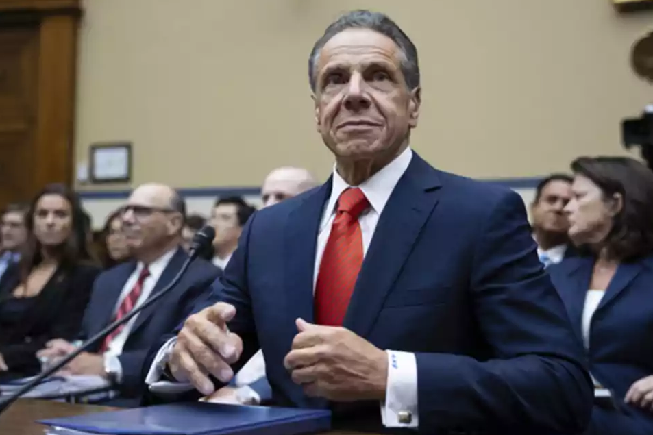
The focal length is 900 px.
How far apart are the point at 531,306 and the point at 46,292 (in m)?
2.59

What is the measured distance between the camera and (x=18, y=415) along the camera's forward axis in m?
1.39

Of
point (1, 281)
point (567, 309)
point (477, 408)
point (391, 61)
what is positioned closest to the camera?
point (477, 408)

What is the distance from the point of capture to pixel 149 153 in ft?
20.6

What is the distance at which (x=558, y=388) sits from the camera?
4.36 ft

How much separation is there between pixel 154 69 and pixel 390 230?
201 inches

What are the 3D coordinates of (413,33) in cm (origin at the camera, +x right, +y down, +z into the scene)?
(55, -115, 559)

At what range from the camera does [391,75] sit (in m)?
1.54

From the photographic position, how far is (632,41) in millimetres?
5047

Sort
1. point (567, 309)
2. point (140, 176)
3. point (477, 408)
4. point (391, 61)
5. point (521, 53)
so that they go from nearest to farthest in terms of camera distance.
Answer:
point (477, 408) → point (391, 61) → point (567, 309) → point (521, 53) → point (140, 176)

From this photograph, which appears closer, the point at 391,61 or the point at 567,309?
the point at 391,61

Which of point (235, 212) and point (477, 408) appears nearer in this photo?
point (477, 408)

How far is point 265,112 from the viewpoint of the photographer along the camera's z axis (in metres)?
5.99

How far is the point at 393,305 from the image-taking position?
4.61ft

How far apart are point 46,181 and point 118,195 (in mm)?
614

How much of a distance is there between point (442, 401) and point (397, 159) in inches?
18.1

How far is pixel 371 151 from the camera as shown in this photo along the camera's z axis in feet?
4.98

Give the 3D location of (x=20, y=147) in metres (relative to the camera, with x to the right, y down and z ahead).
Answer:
(-2.25, -0.51, 6.63)

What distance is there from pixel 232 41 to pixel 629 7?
2.59 meters

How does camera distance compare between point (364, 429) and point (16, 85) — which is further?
point (16, 85)

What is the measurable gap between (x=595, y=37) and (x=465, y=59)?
0.79 meters

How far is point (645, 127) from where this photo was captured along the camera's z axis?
387 cm

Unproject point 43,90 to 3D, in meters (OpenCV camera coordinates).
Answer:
(-2.05, -0.93, 6.54)
